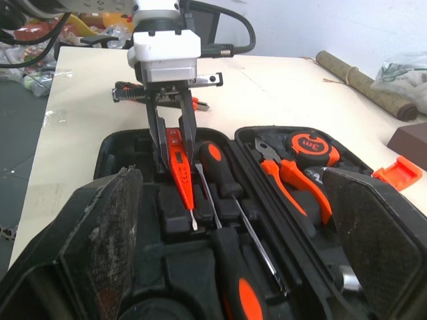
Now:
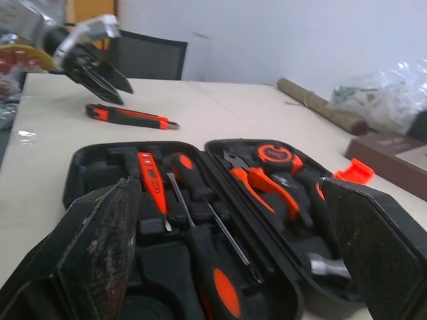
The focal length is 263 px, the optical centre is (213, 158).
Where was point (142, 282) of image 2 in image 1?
[166, 286]
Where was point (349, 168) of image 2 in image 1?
[393, 165]
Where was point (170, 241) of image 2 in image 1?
[196, 240]
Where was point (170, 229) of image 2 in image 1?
[196, 228]
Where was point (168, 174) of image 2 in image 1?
[196, 165]
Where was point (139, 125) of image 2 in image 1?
[168, 106]
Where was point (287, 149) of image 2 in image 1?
[323, 139]
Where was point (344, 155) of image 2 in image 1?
[388, 146]
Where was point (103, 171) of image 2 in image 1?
[131, 160]
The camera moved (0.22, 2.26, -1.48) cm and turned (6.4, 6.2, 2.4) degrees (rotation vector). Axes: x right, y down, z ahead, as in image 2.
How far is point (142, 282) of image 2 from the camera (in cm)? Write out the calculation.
In image 1: (166, 286)
Lens distortion: small
Corrected for the turn = (166, 286) rotated by (-6.4, -6.2, -2.4) degrees = (138, 331)
Parallax in y = 331 - 282 = 49 px
Pixels from centre = 331 - 158 = 173 px
Depth = (focal length * move down - pixels from centre * move ahead) / parallax = (263 * 2.26 - 173 * (-1.48)) / 49 = (594.38 - (-256.04)) / 49 = 850.42 / 49 = 17.4 cm
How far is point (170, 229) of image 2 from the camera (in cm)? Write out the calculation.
In image 1: (196, 228)
Lens distortion: small
Corrected for the turn = (196, 228) rotated by (-6.4, -6.2, -2.4) degrees = (170, 263)
Parallax in y = 263 - 229 = 34 px
Pixels from centre = 263 - 158 = 105 px
Depth = (focal length * move down - pixels from centre * move ahead) / parallax = (263 * 2.26 - 105 * (-1.48)) / 34 = (594.38 - (-155.4)) / 34 = 749.78 / 34 = 22.1 cm
